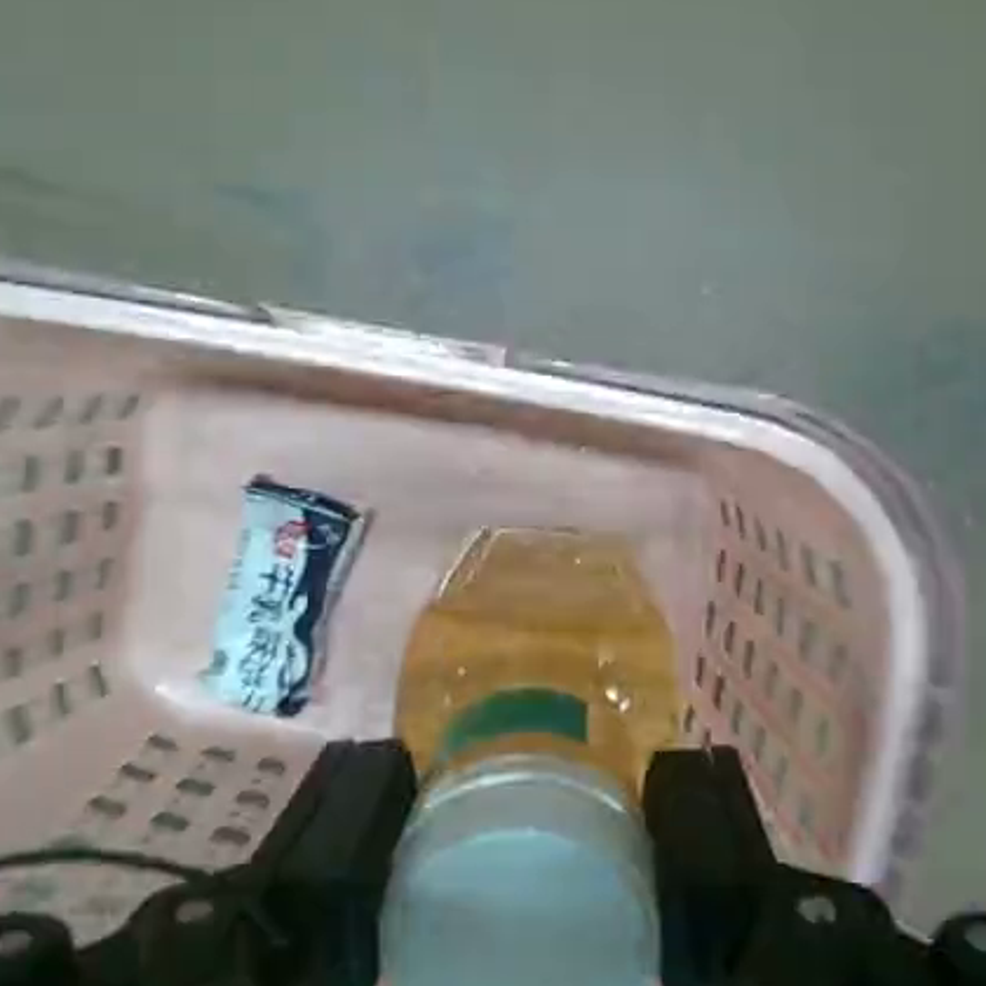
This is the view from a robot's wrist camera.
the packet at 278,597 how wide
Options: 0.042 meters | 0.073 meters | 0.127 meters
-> 0.042 meters
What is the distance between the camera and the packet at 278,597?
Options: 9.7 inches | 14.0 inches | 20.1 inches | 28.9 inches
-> 14.0 inches
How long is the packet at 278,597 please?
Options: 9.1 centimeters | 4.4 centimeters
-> 9.1 centimeters
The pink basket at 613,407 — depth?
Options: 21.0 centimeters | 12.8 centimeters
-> 21.0 centimeters
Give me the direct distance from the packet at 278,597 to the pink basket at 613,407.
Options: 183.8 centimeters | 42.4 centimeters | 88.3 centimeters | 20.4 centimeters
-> 20.4 centimeters
